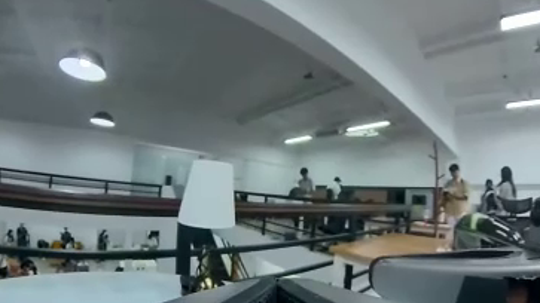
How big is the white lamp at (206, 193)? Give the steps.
Physical span: about 16.8 cm
Edges: (206, 161), (206, 227)
Apparent span = 227 - 161 = 66 px
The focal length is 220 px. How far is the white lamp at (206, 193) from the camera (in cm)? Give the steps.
Distance from the camera = focal length * physical span / apparent span = 220 * 16.8 / 66 = 56.0 cm
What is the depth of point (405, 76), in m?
2.397
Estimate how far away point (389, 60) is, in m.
2.132
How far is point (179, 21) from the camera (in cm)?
261.5
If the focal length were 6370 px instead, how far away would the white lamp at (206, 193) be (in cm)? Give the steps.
Distance from the camera = focal length * physical span / apparent span = 6370 * 16.8 / 66 = 1621.5 cm
